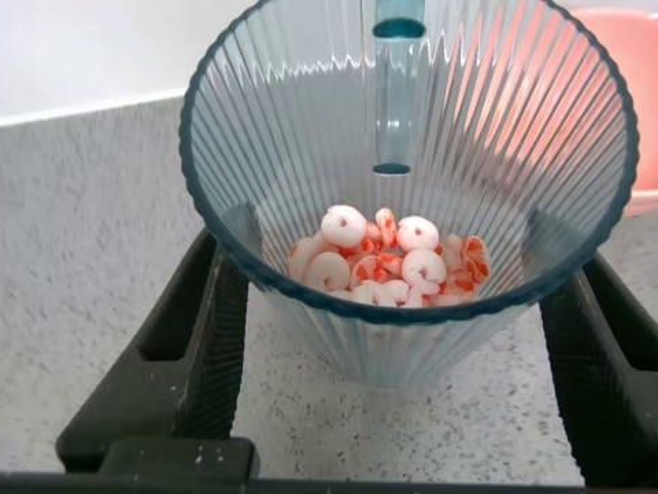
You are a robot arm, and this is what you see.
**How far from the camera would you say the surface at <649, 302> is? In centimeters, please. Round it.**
26 centimeters

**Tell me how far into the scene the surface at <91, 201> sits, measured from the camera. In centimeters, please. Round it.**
39 centimeters

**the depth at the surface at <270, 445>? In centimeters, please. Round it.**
27 centimeters

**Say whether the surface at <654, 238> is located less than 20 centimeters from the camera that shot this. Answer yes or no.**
no

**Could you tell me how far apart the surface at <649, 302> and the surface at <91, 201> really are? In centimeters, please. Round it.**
43 centimeters

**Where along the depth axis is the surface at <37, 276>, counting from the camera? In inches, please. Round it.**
14 inches

